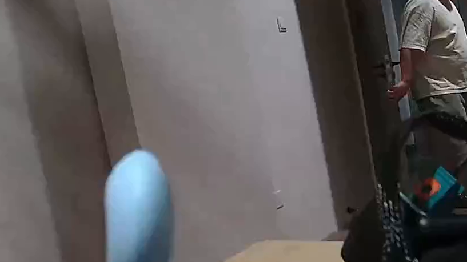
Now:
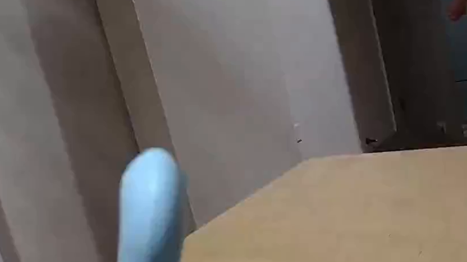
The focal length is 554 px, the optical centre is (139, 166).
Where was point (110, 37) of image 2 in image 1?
[99, 99]
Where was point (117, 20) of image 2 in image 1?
[107, 83]
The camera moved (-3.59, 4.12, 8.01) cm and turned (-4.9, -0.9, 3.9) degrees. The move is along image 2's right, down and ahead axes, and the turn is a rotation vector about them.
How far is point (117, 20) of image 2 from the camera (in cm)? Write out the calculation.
Match in image 1: (107, 83)
Lens distortion: small
Without the rotation = (107, 83) rotated by (4.9, 0.9, -3.9) degrees = (108, 36)
Parallax in y = 36 − 20 = 16 px
Pixels from centre = 36 − 166 = -130 px
Depth = (focal length × move down − pixels from centre × move ahead) ÷ parallax = (554 × 4.12 − (-130) × 8.01) ÷ 16 = (2282.48 − (-1041.3)) ÷ 16 = 3323.78 ÷ 16 = 207.7 cm
